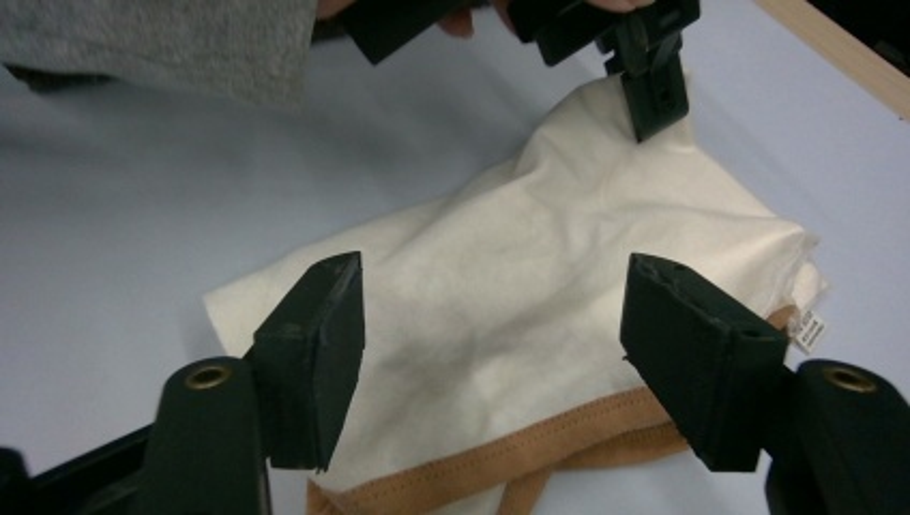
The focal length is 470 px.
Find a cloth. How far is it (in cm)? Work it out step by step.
Position in the image: (503, 398)
Endpoints: (460, 191), (611, 464)
Span in pixels = sqrt((611 - 460)^2 + (464 - 191)^2) = 312 px
Actual span: about 12.1 cm
Depth = focal length * actual span / span in pixels = 470 * 12.1 / 312 = 18.2 cm
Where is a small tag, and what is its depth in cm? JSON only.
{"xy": [808, 329], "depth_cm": 20.1}
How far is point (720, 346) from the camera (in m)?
0.070
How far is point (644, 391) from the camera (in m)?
0.170
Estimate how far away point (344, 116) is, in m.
0.224
